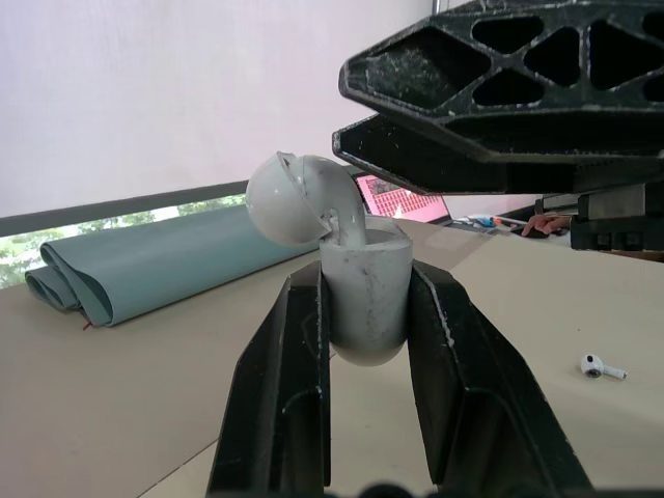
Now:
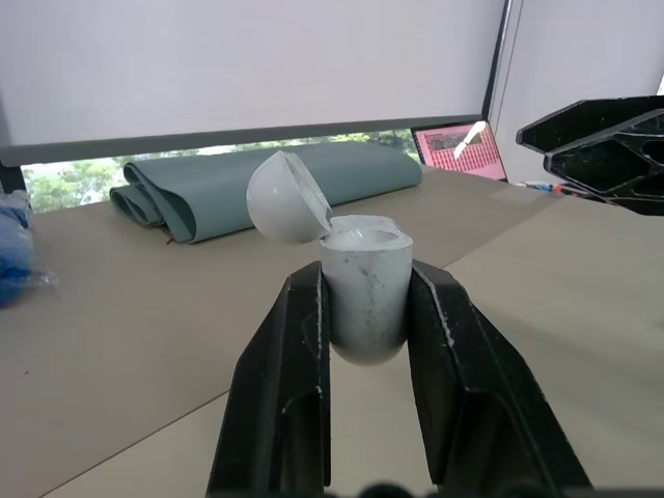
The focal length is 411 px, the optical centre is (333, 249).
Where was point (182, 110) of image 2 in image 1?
[113, 178]
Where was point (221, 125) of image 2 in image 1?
[157, 188]
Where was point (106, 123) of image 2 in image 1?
[30, 198]
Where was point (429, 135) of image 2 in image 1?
[370, 180]
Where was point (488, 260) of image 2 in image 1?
hidden
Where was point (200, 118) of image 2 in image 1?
[134, 184]
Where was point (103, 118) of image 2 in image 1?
[26, 193]
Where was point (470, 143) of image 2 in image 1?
hidden
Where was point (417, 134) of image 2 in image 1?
[358, 180]
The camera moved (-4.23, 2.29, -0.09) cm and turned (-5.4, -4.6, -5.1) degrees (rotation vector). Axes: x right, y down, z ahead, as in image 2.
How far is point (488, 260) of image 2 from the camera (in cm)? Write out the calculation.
In image 1: hidden, so can't triangulate
Estimated depth ≈ 39.2 cm
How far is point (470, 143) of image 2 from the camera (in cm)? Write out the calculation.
In image 1: hidden, so can't triangulate
Estimated depth ≈ 113.1 cm
